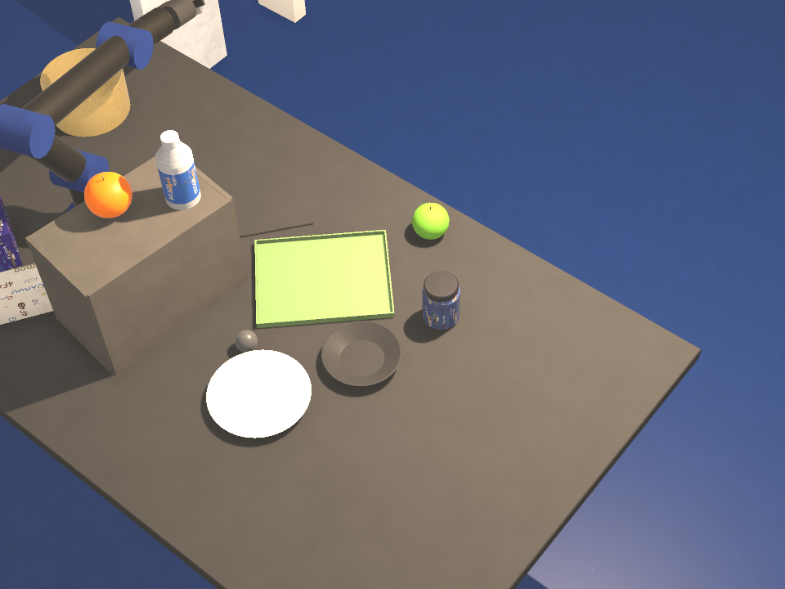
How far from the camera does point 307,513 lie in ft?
6.819

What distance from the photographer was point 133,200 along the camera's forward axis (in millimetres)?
2209

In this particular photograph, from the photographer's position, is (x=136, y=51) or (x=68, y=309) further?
(x=136, y=51)

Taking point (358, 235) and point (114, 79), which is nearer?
point (358, 235)

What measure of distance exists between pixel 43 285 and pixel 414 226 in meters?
0.691

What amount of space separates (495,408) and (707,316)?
135.5cm

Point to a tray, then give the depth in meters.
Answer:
[322,279], 2.379 meters

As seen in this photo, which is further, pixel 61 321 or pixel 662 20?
pixel 662 20

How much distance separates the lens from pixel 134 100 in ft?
8.855

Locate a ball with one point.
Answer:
[246, 340]

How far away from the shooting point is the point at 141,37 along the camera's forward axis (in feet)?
7.973

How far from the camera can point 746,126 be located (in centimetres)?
380.4

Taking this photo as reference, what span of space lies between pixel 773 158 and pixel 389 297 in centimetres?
182.2

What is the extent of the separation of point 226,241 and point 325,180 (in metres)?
0.346

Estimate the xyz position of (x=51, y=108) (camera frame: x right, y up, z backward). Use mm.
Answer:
(-591, 322, -2187)

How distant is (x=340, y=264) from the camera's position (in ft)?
7.874

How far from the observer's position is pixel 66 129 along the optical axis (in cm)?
263.1

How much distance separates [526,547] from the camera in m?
2.031

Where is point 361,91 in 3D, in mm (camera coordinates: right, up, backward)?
(-96, 633, -3942)
